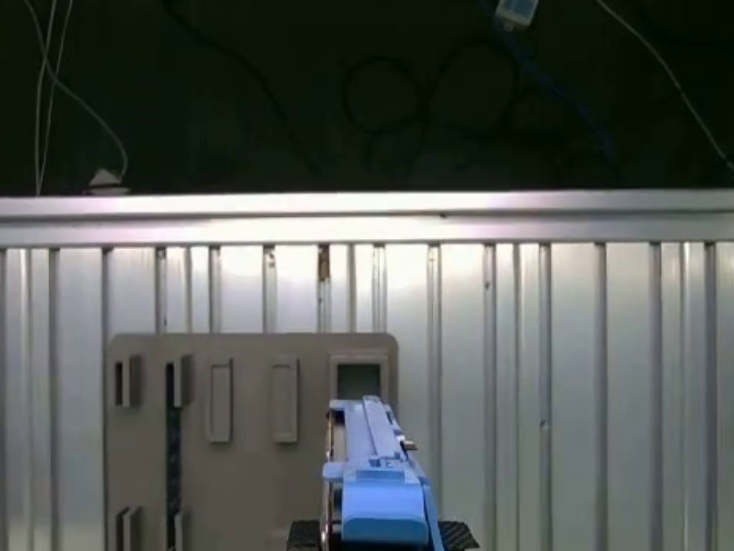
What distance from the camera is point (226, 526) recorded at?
432 millimetres

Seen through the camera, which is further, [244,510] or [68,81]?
[68,81]

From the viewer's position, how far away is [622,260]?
46.0cm

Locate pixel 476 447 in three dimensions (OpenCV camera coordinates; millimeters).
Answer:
(79, 125, 449)

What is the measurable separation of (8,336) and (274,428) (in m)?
0.210

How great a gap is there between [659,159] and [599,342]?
1.003 m

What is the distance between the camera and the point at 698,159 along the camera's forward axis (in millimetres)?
1319

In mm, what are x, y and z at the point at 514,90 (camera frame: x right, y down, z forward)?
(300, -377, 1314)

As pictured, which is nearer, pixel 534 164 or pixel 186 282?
pixel 186 282

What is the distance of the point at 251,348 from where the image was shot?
43.9 cm

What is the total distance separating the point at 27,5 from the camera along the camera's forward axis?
1317mm

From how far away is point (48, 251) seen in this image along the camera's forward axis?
449 mm

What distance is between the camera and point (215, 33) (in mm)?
1310

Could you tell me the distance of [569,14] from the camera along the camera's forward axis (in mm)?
1325

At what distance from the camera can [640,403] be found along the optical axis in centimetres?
45.4

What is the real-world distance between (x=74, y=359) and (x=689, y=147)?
127.7cm

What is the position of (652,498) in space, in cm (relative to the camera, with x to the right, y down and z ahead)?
(20.6, 16.1, 44.9)

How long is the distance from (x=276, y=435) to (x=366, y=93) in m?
1.007

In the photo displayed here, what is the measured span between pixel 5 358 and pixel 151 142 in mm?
938

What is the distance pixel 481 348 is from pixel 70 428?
30.6 cm
